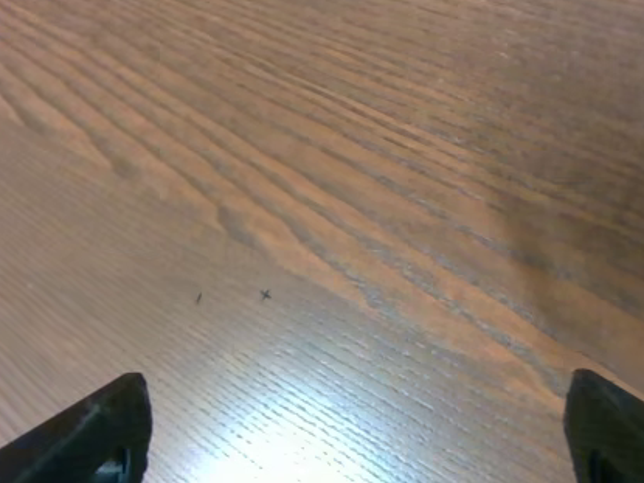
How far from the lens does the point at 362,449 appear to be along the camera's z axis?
0.229 meters

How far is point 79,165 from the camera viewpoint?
0.317 meters

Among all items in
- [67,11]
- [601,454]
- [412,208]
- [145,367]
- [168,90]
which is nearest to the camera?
[601,454]

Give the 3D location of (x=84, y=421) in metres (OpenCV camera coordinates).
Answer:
(-0.035, 0.027, 0.077)

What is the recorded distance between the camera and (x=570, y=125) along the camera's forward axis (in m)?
0.224

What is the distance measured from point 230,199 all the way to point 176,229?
3.6cm

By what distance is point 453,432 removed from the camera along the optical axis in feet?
0.713

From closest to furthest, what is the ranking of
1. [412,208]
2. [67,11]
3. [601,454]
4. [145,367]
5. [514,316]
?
1. [601,454]
2. [514,316]
3. [412,208]
4. [145,367]
5. [67,11]

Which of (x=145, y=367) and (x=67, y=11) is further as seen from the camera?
(x=67, y=11)

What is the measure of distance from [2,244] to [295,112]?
0.205m

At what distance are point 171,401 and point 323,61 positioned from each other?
0.647 feet

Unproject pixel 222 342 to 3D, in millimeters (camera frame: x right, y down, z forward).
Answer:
(-50, 51, 262)

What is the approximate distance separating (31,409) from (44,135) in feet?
0.549

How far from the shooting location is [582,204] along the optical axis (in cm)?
21.6

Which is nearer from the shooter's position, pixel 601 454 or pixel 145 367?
pixel 601 454

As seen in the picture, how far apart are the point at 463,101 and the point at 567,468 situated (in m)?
0.170

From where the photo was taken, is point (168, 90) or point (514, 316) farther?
point (168, 90)

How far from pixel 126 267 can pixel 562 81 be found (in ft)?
0.817

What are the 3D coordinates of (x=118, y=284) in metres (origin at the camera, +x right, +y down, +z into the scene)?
(-0.113, 0.024, 0.291)

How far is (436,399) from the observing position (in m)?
0.222

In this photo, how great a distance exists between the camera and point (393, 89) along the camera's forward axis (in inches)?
10.12

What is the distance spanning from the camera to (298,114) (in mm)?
273

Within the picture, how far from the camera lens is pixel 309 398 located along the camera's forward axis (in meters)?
0.242
